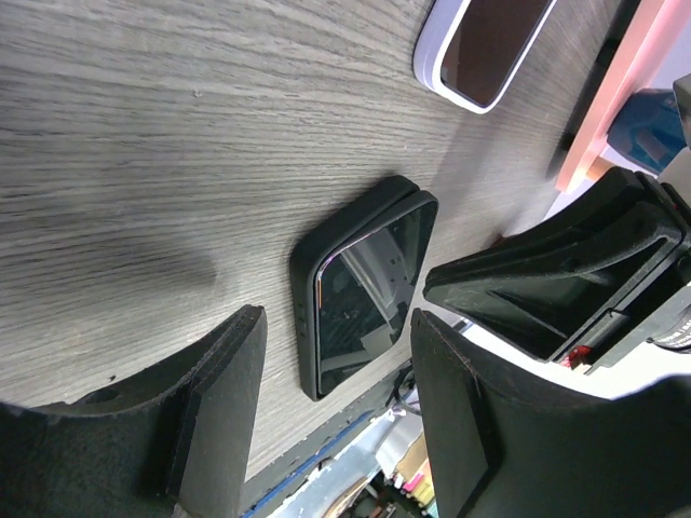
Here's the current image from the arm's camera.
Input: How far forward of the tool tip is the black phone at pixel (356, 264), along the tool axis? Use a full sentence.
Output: Projected onto the approach axis, the distance from the fingertips to the black phone at pixel (356, 264) comes to 3.5cm.
